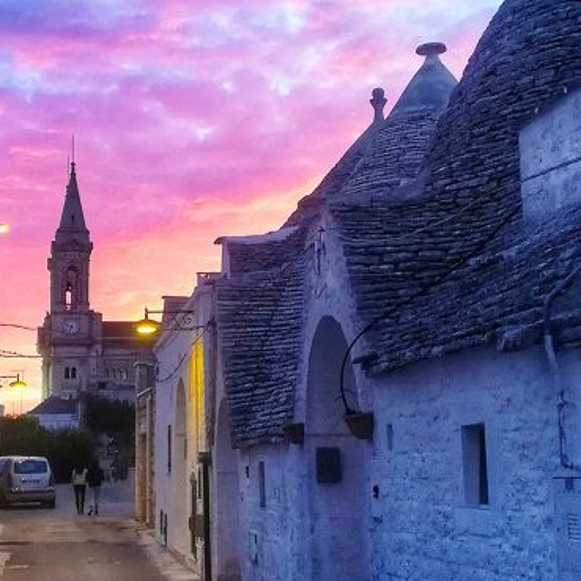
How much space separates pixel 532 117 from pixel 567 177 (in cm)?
102

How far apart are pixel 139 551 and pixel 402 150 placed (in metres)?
13.1

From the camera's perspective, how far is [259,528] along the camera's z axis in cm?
1757

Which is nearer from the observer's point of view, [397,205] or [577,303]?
[577,303]

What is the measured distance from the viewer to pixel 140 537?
32.3 m

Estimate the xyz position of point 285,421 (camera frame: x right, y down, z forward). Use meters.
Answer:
(-0.06, 1.76, 15.48)

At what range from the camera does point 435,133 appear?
49.6ft

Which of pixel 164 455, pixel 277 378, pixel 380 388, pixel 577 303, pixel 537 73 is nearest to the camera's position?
pixel 577 303

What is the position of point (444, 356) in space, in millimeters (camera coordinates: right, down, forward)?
(1248, 535, 9243)

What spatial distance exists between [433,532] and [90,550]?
782 inches

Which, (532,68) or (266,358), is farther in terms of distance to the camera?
(266,358)

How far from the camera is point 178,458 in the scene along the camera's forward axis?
27504 millimetres

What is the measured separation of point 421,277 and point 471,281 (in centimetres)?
147

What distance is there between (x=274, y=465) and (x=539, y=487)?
8.85m

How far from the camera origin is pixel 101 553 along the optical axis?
1083 inches

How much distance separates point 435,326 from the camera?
32.2ft

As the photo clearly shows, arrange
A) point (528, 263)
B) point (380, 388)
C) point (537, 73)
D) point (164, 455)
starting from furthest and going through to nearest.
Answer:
point (164, 455) → point (537, 73) → point (380, 388) → point (528, 263)

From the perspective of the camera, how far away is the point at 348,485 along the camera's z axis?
48.6 feet

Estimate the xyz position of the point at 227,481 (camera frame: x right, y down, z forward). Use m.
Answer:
(-1.16, 3.52, 21.30)

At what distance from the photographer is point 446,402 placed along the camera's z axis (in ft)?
31.4

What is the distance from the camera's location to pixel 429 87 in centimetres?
2185

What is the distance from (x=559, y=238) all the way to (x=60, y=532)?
89.1 ft

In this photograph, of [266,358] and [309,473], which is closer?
[309,473]
